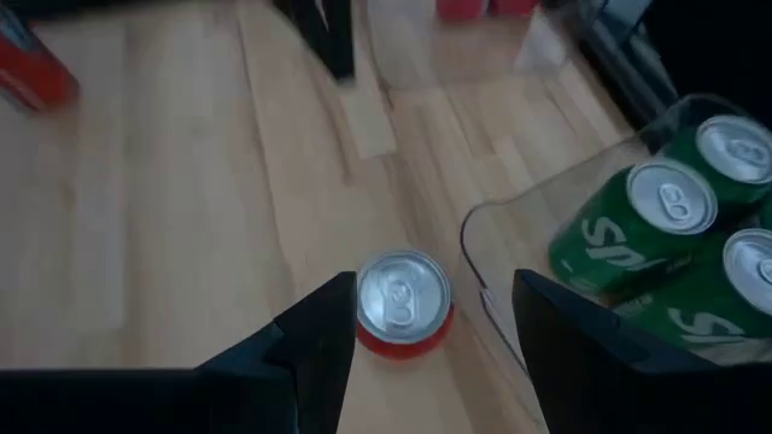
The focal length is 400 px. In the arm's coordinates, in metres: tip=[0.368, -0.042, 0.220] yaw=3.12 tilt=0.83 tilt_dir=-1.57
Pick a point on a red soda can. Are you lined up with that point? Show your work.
Red soda can: at (404, 303)
Spot straight below the gripper: (413, 352)
Offset right in the image ≈ -0.005 m
Offset up in the image ≈ 0.025 m
Image right, in the arm's axes = (cos(yaw), sin(yaw)) = (cos(3.12), sin(3.12)) = (-1.000, 0.022)
Image up, in the arm's axes = (-sin(yaw), cos(yaw)) = (-0.022, -1.000)
Move = offset right × image right + offset up × image up = -0.005 × (-1.000, 0.022) + 0.025 × (-0.022, -1.000) = (0.004, -0.025) m
New position = tip + move = (0.368, -0.042) + (0.004, -0.025) = (0.372, -0.067) m
Distance to move = √(0.004² + (-0.025)²) = 0.025 m
Lined up (within 0.02 m)? 0.025 ≥ 0.02, so no
